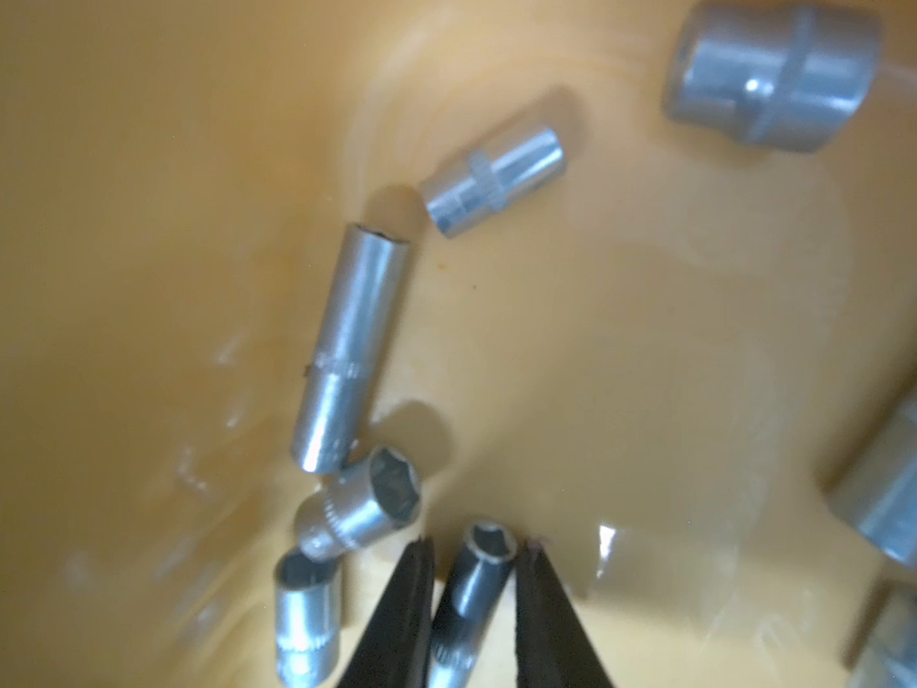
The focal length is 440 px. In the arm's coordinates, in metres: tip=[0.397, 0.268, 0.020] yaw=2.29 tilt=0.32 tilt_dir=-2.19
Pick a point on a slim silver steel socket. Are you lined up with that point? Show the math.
Slim silver steel socket: at (472, 597)
Going straight down, the gripper lands at: (474, 564)
Gap right in the picture ≈ 0.000 m
Gap up in the picture ≈ -0.003 m
Picture right, in the arm's axes = (cos(yaw), sin(yaw)) = (cos(2.29), sin(2.29)) = (-0.659, 0.752)
Picture up, in the arm's axes = (-sin(yaw), cos(yaw)) = (-0.752, -0.659)
Move = gap right × picture right + gap up × picture up = 0.000 × (-0.659, 0.752) + (-0.003) × (-0.752, -0.659) = (0.002, 0.002) m
Goal = tip + move = (0.397, 0.268) + (0.002, 0.002) = (0.399, 0.270) m
Length of the move = √(0.002² + 0.002²) = 0.003 m
Lined up (within 0.02 m)? 0.003 < 0.02, so yes
